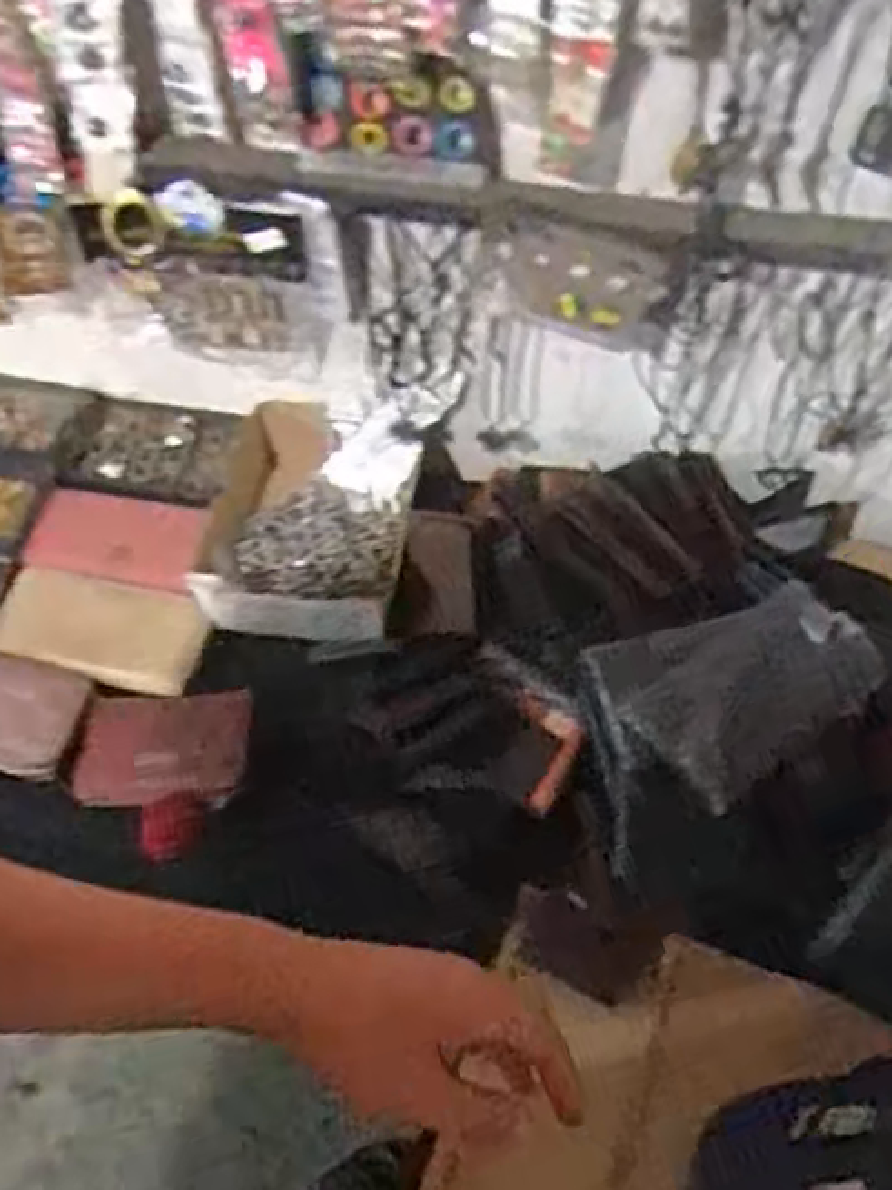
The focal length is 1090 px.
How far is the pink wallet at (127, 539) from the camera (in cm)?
105.8
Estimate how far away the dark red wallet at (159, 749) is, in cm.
94.1
